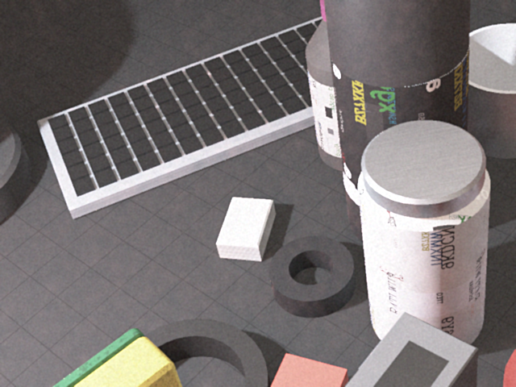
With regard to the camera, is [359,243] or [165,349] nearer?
[165,349]

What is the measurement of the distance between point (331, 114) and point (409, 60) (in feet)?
0.53

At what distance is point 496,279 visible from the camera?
60.7 cm

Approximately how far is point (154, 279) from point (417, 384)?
32.6cm

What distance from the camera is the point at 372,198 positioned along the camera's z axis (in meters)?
0.49

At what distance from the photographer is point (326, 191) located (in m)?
0.69

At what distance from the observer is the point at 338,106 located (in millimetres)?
576

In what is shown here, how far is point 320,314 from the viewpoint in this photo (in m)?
0.60

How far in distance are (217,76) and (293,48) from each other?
7.6 centimetres

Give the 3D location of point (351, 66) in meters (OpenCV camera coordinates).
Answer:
(0.057, -0.077, 0.531)

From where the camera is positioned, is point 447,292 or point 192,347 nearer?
point 447,292

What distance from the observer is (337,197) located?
2.250 feet

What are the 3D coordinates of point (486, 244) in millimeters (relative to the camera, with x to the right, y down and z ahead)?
(136, 30, 520)

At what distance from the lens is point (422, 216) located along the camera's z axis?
0.47 metres

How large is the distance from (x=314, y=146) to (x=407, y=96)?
20.8cm

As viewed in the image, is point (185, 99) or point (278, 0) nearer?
point (185, 99)

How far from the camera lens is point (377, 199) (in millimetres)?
484
